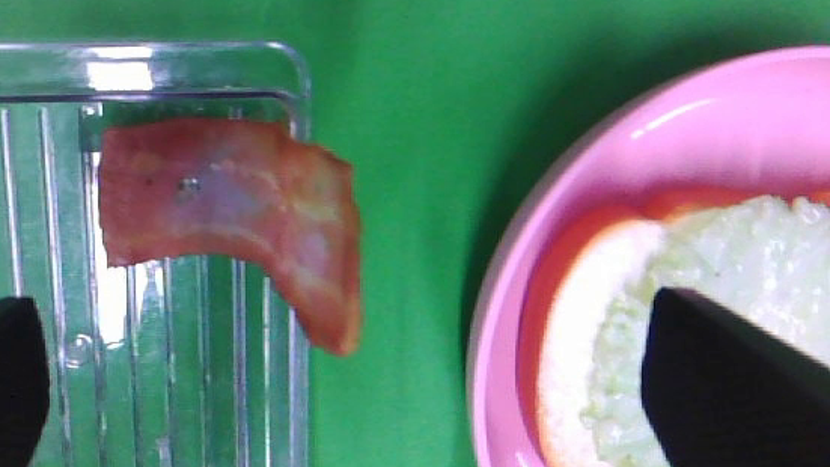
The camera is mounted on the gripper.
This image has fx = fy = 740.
<question>In normalised coordinates running from -1 at the right edge to +1 at the left edge, is the reddish bacon strip seen at [192, 186]'s horizontal coordinate positive or negative?</question>
<answer>positive</answer>
<question>Is it true that the bread slice seen at [613, 256] is anywhere but the left half of the image?</question>
<answer>yes</answer>
<question>If a scanner swept across the photo starting from its right edge, which would it reach first, the bread slice seen at [613, 256] or the reddish bacon strip seen at [192, 186]?</question>
<answer>the bread slice</answer>
